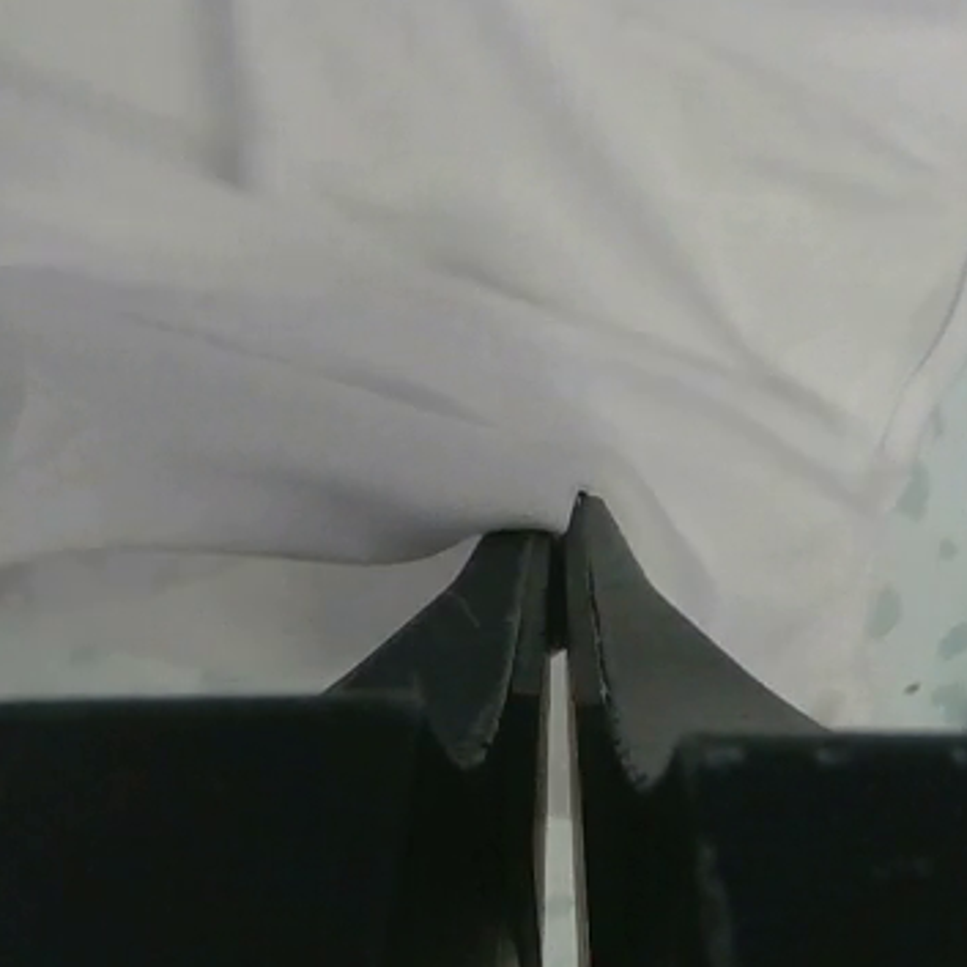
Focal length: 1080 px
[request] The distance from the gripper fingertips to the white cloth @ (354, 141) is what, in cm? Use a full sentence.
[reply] The white cloth @ (354, 141) is located 8.2 centimetres from the end effector's fingertips.
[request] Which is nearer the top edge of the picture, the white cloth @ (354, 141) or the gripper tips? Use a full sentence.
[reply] The white cloth @ (354, 141) is closer to the top edge than the gripper tips.
